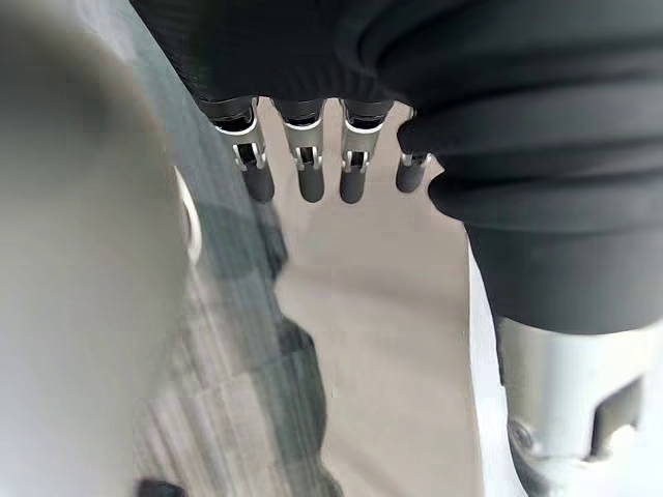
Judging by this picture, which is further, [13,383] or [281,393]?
[281,393]

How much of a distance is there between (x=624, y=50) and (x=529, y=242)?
3.2 cm

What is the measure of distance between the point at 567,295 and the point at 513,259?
0.012 meters

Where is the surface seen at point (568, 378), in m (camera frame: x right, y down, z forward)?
(0.050, 0.026, 0.068)

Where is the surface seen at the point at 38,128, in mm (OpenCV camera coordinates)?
(-161, -69, 166)

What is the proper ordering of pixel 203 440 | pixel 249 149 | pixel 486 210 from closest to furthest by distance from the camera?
pixel 486 210
pixel 249 149
pixel 203 440

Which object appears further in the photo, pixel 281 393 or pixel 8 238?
pixel 281 393

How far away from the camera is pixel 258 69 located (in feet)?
0.244

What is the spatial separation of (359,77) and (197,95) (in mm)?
49

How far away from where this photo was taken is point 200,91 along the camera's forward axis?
0.087m

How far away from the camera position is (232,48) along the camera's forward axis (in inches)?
2.69

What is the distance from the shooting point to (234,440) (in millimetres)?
604

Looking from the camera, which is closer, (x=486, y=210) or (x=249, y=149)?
(x=486, y=210)

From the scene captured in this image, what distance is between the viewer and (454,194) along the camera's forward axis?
0.215ft

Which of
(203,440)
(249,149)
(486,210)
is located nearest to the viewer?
(486,210)

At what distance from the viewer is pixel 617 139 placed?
0.046 m

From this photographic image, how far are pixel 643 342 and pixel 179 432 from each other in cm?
66.6

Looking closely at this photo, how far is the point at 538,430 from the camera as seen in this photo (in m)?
0.077

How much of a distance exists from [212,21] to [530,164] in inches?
2.61

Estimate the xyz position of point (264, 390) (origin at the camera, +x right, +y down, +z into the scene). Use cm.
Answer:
(-15.0, 26.4, 62.3)

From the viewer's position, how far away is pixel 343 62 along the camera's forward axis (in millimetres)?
67

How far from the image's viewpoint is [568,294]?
0.200 ft

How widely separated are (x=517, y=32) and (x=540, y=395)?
7.4cm
